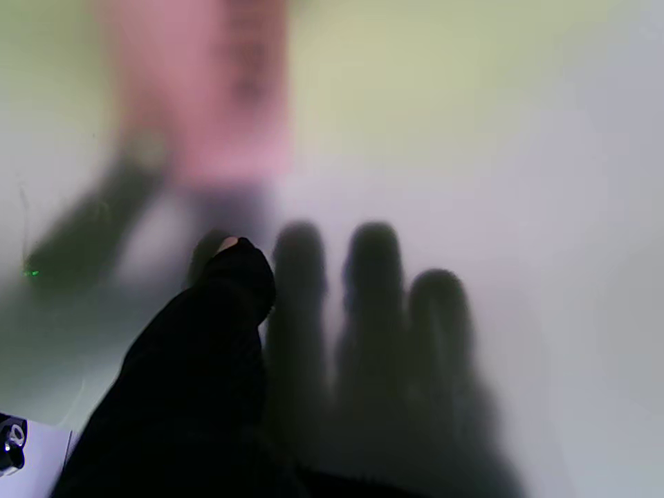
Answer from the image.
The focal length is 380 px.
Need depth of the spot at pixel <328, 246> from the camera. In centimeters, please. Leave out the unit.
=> 12.4
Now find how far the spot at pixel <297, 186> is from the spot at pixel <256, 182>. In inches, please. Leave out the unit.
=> 0.5
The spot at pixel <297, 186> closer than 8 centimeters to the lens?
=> No.
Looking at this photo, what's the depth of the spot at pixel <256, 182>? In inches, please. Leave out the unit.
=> 4.8
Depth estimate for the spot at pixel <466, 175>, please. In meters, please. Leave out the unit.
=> 0.133
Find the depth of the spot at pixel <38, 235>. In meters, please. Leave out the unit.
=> 0.128
